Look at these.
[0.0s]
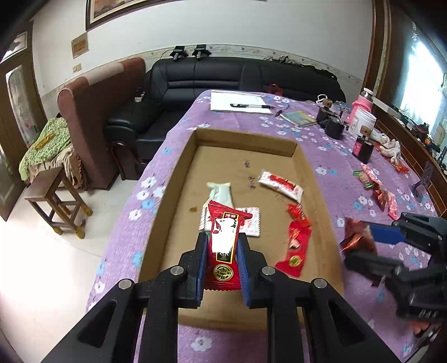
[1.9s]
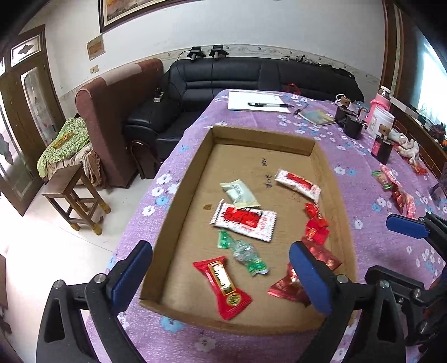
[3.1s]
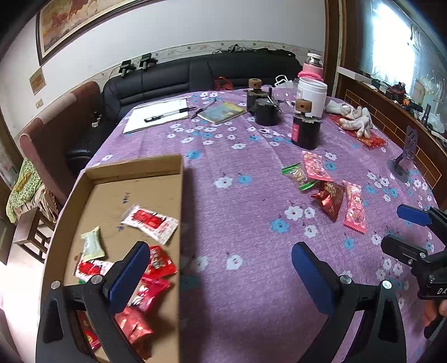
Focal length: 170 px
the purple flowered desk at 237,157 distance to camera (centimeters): 29.3
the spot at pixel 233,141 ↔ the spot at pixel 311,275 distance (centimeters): 29.3
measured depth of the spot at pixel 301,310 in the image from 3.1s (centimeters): 13.6
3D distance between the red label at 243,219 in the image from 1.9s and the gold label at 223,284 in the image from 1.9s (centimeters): 8.1
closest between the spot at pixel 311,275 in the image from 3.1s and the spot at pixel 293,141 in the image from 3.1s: spot at pixel 311,275 in the image from 3.1s
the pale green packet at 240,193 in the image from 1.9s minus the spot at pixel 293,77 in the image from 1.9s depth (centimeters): -88.9
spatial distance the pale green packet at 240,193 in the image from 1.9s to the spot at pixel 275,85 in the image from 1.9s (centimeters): 134.6
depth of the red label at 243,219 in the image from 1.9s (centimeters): 19.9
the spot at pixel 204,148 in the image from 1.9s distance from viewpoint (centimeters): 28.5
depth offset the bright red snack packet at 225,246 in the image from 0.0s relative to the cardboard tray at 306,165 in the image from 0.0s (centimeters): -15.4
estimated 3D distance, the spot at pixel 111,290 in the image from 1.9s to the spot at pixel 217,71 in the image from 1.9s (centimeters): 153.2
